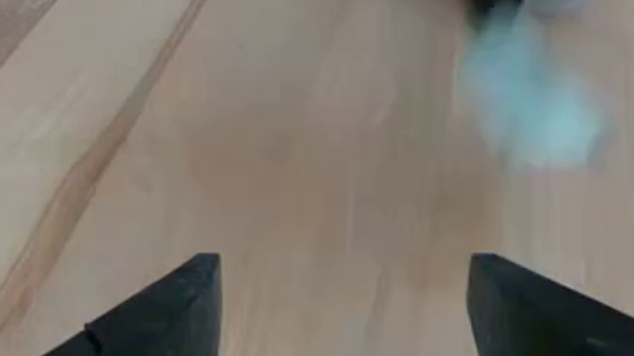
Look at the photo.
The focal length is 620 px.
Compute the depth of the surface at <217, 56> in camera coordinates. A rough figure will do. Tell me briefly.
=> 8 in from the camera.
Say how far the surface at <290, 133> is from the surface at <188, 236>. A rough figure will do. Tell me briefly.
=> I get 2 in.
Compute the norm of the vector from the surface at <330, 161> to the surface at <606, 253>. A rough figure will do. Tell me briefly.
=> About 3 in, straight-line.
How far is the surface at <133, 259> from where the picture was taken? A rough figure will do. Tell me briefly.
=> I'd estimate 6 in.
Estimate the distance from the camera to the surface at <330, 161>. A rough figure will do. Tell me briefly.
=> Looks like 7 in.
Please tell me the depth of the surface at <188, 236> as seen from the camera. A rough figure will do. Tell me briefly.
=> Looks like 6 in.
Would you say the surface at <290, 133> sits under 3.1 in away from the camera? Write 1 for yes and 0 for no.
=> 0
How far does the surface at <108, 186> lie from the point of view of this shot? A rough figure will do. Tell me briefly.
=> Roughly 7 in from the viewpoint.
